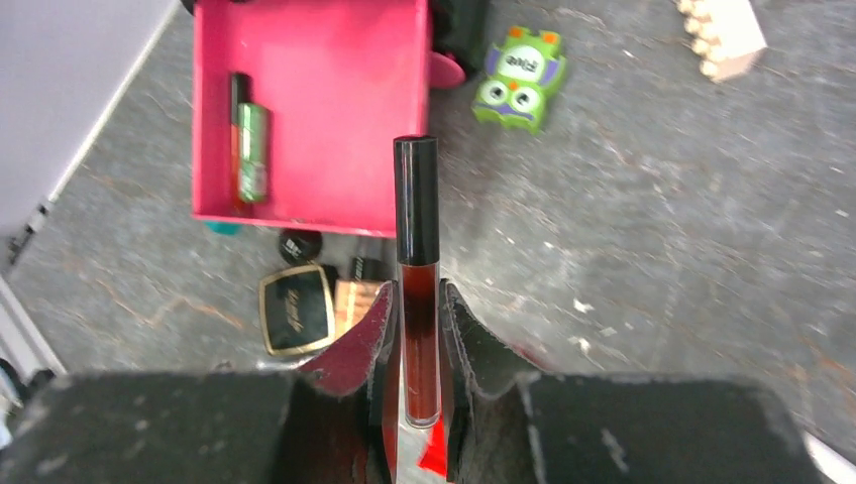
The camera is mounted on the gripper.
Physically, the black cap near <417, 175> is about 3.9 centimetres in length.
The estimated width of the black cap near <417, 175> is 1.3 centimetres.
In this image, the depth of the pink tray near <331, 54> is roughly 29.7 centimetres.
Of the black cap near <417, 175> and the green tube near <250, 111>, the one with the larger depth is the green tube.
